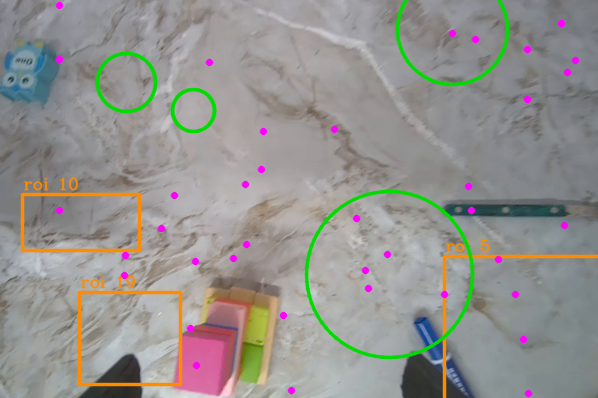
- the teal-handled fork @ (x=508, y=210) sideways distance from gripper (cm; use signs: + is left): -24.4
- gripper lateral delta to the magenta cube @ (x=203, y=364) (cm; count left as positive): +4.1
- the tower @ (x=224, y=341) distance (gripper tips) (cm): 9.7
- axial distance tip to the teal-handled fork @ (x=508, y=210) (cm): 19.7
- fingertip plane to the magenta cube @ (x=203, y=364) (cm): 5.7
